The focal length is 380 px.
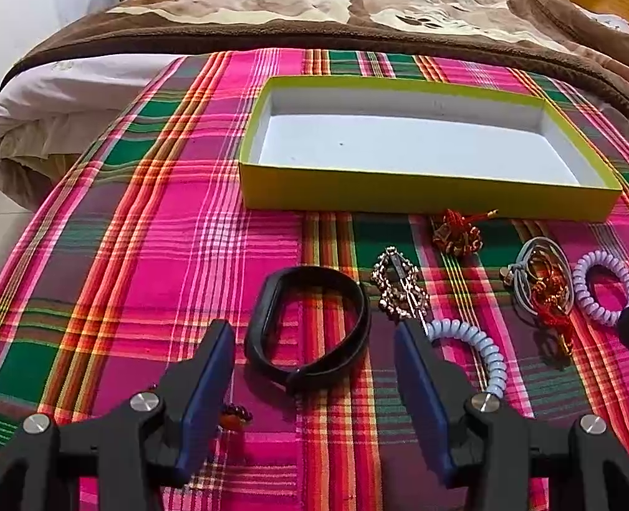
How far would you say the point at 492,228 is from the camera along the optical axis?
0.233m

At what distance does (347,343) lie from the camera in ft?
0.534

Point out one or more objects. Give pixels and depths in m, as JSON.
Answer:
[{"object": "plaid cloth", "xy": [169, 237], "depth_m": 0.222}]

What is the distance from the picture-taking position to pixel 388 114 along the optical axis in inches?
12.99

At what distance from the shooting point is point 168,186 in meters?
0.256

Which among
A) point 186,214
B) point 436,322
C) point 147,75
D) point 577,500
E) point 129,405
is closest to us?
point 577,500

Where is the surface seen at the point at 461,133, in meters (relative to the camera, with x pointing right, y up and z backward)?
(0.131, 0.107, -0.311)

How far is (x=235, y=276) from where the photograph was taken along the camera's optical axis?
0.672 feet

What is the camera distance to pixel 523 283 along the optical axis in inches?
7.54

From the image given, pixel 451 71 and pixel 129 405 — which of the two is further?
pixel 451 71

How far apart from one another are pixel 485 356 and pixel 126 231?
0.219 m

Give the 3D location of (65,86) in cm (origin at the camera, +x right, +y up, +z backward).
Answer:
(-43.5, 28.6, -51.5)

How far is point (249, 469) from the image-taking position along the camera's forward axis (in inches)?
5.34

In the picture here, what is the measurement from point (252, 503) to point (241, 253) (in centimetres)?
13.4

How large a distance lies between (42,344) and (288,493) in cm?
14.6

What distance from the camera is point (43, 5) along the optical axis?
3.830 ft

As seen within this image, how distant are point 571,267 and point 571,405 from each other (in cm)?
9.9

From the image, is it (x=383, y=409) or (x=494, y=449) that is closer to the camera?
(x=494, y=449)
